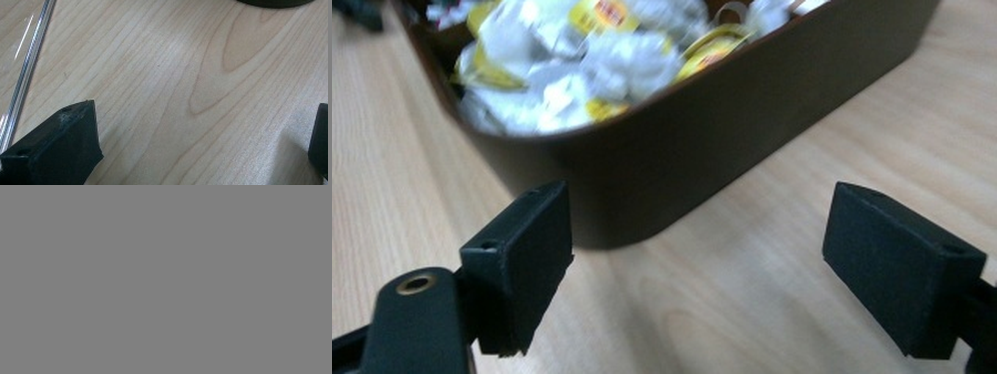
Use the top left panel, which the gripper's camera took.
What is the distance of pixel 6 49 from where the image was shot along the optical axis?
128 millimetres

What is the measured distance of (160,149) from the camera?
0.320 feet

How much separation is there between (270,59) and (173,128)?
6.0cm

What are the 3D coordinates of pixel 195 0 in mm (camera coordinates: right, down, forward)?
(18, -52, 138)

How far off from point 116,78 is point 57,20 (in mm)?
52

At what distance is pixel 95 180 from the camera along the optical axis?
0.306 feet

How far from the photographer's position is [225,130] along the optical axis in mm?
100

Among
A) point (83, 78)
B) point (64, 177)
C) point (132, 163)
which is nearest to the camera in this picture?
point (64, 177)

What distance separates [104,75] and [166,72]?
29 mm

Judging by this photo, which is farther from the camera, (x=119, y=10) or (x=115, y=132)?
(x=119, y=10)

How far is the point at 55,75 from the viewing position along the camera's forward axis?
11.8cm

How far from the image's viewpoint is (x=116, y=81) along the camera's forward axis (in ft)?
0.376

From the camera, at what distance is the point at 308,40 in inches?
4.71

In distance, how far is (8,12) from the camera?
0.140 metres

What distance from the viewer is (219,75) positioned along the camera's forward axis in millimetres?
113

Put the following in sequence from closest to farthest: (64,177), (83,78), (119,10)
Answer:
(64,177) < (83,78) < (119,10)

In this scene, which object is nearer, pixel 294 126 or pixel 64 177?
pixel 64 177

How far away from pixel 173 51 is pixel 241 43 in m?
0.035

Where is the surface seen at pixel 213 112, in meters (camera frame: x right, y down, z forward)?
(0.022, 0.009, 0.104)

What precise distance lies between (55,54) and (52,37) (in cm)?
1.2

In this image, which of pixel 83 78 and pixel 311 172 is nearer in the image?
pixel 311 172

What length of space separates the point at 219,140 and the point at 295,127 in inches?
1.32

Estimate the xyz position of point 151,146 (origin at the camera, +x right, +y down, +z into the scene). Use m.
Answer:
(-0.005, 0.022, 0.098)
